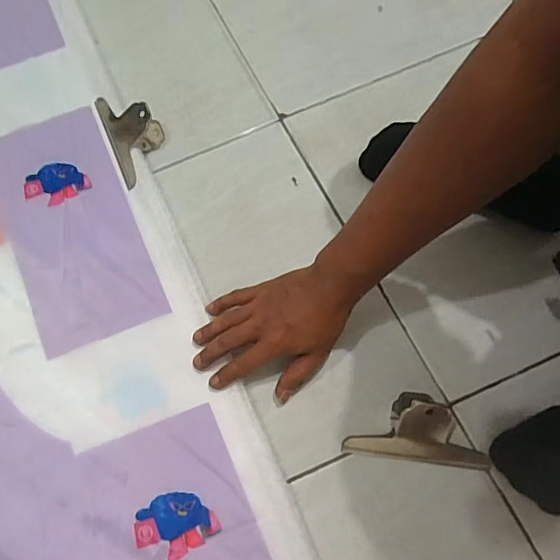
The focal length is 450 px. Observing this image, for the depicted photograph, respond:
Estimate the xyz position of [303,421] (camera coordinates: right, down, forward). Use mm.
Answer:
(23, 148, 455)

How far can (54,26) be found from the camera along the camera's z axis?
0.622 metres

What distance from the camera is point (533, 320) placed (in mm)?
517

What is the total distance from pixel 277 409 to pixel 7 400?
28.5 centimetres

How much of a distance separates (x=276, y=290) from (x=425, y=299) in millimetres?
175

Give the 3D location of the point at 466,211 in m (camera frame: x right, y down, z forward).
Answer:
(0.138, -0.049, 0.370)

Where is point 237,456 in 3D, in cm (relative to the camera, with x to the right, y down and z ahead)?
(-4.4, 17.9, 43.1)

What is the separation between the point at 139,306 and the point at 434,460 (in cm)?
34.2

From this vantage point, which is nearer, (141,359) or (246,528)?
(246,528)

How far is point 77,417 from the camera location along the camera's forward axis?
1.411 ft

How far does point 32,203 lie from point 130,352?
0.753 feet

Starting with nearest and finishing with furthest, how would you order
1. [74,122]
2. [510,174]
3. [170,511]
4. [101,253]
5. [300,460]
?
1. [510,174]
2. [170,511]
3. [300,460]
4. [101,253]
5. [74,122]

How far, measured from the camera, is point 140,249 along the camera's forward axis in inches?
20.16

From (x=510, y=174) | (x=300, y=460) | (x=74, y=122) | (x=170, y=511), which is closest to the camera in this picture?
(x=510, y=174)

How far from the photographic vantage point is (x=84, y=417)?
0.431m

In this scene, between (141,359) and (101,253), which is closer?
(141,359)

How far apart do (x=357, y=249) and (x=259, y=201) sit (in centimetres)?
19.4

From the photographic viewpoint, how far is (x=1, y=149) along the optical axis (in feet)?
1.781

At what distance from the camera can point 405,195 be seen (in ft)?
1.192

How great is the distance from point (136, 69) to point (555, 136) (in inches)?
20.01

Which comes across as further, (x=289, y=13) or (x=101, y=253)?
(x=289, y=13)

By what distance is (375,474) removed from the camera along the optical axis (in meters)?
0.442

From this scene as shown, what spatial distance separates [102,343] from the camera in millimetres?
459
